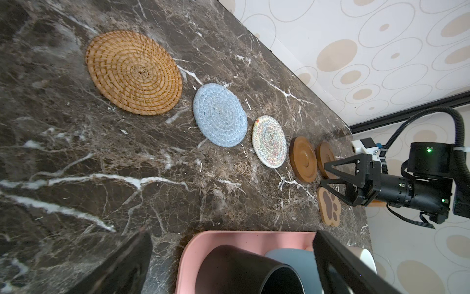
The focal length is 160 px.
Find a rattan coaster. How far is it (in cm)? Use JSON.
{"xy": [134, 71], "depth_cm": 20.5}
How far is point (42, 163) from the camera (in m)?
0.145
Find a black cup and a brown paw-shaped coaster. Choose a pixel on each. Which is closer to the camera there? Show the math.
Black cup: at (234, 271), depth ≈ 17.1 cm
Brown paw-shaped coaster: at (328, 201), depth ≈ 46.0 cm
Compare the depths: 17.1 < 46.0
Closer: black cup
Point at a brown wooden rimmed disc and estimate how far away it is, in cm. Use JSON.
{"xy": [302, 156], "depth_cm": 41.2}
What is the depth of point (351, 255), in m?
0.074
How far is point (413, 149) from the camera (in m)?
0.334
